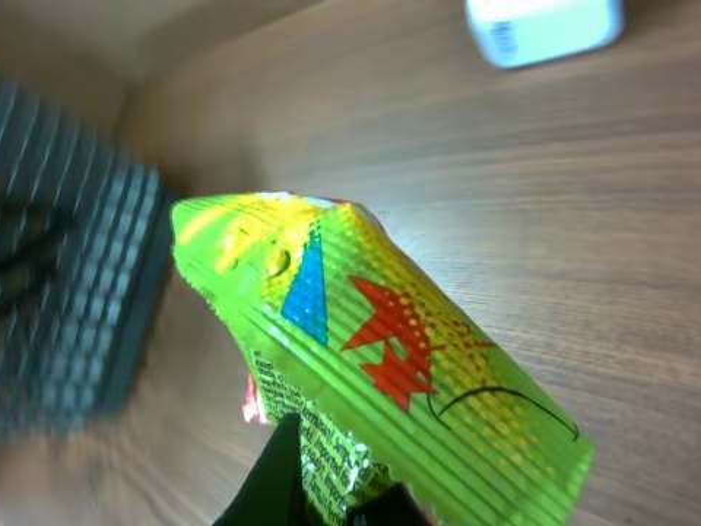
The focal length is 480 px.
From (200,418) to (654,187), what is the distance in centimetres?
44.6

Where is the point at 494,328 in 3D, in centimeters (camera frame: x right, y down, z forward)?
(9.9, 4.5, 33.3)

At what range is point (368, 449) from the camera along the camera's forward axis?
7.0 cm

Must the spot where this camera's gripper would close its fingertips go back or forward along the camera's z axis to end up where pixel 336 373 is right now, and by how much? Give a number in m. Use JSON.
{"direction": "back", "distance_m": 0.020}

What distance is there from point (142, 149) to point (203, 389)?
46.5 cm

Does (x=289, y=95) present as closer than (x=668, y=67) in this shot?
No

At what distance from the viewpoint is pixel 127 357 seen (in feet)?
1.91

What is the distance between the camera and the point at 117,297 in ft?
1.85

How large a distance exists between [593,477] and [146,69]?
0.87m

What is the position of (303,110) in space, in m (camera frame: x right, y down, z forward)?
(-0.055, -0.174, 0.536)

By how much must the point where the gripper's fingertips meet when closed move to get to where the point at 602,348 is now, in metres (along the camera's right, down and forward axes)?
(0.156, 0.017, 0.196)

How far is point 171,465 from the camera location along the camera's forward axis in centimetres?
49.7

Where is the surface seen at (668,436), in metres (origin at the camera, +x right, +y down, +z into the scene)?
(0.170, 0.093, 0.260)

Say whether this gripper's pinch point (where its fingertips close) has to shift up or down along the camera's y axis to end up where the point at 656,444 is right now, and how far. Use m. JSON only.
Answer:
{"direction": "down", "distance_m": 0.064}

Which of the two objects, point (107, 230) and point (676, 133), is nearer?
point (676, 133)

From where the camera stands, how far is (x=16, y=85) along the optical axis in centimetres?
45.6

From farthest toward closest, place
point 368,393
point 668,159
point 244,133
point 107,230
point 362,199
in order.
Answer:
1. point 244,133
2. point 107,230
3. point 362,199
4. point 668,159
5. point 368,393

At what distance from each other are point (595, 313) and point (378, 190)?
0.680ft

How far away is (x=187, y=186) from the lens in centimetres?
64.5

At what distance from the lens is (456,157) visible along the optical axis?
15.45 inches

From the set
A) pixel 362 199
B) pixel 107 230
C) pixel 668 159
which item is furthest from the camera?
pixel 107 230

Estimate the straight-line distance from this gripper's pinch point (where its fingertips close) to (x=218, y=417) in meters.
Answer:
0.42

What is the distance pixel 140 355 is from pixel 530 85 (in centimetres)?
53.1

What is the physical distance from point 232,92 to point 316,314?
63.2cm

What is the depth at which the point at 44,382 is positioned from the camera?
502 mm

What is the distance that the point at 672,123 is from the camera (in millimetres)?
303
